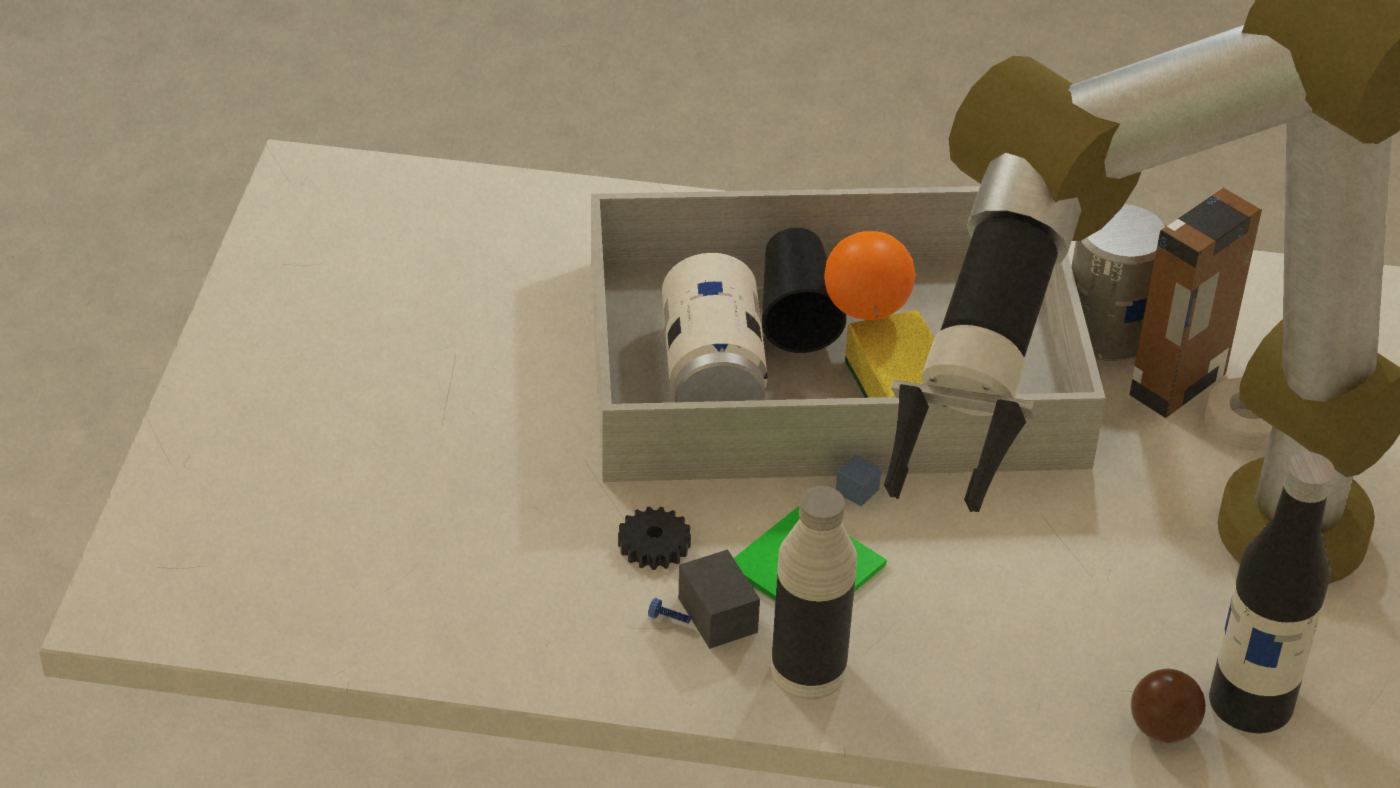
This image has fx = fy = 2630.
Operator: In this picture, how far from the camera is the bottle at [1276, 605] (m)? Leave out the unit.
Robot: 1.76
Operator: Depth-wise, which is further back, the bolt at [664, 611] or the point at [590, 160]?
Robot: point at [590, 160]
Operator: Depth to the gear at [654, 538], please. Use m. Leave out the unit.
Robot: 1.95
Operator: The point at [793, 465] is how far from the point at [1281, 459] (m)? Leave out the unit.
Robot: 0.37
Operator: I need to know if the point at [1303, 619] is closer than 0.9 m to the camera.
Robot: No
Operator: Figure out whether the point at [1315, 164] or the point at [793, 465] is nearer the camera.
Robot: point at [1315, 164]
